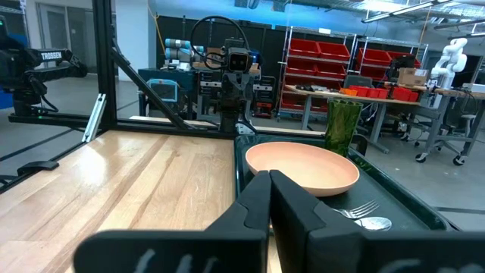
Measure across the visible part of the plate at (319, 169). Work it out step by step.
Real size ≈ 23.0 cm
Edge pixels: (251, 147), (352, 184)
Apparent size = √((352 − 251)² + (184 − 147)²) = 108 px
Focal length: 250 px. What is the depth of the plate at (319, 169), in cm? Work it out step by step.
Distance = focal length × real size ÷ apparent size = 250 × 23.0 ÷ 108 = 53.2 cm
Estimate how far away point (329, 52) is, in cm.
372.9
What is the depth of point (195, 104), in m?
2.898
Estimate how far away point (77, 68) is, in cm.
72.4
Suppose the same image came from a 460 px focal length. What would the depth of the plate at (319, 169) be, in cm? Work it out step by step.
Distance = focal length × real size ÷ apparent size = 460 × 23.0 ÷ 108 = 98.0 cm
